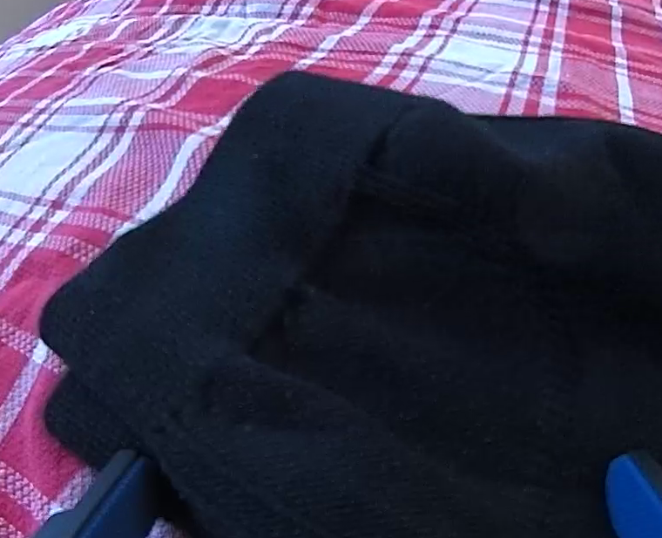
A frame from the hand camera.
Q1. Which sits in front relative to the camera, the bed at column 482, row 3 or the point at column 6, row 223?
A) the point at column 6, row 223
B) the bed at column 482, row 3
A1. A)

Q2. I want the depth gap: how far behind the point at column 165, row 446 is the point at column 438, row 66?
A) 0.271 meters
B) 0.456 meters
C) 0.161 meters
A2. C)

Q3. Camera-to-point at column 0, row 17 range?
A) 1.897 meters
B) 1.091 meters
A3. B)

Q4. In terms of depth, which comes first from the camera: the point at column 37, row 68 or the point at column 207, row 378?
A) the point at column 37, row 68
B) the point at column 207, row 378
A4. B)

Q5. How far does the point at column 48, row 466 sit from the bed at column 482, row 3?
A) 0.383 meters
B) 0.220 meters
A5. A)

